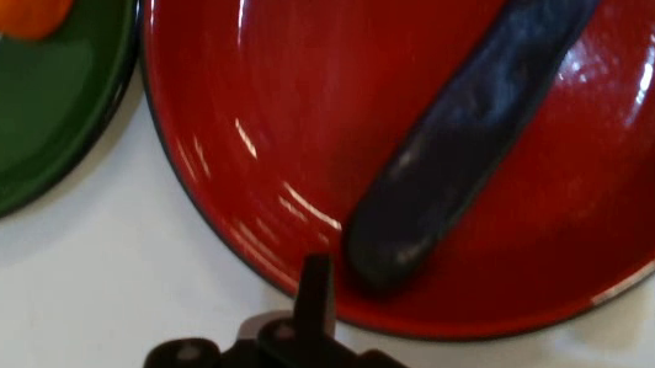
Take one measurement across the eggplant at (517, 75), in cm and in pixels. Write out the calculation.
Actual size ≈ 3.2 cm
Edges: (475, 46), (544, 94)
Apparent size = √((544 - 475)² + (94 - 46)²) = 84 px
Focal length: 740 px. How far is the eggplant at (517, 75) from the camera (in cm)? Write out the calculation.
Distance = focal length × actual size / apparent size = 740 × 3.2 / 84 = 28.2 cm
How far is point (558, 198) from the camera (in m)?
0.31
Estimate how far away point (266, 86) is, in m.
0.33
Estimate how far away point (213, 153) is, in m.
0.32
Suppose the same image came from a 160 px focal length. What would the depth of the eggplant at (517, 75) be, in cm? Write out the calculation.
Distance = focal length × actual size / apparent size = 160 × 3.2 / 84 = 6.1 cm
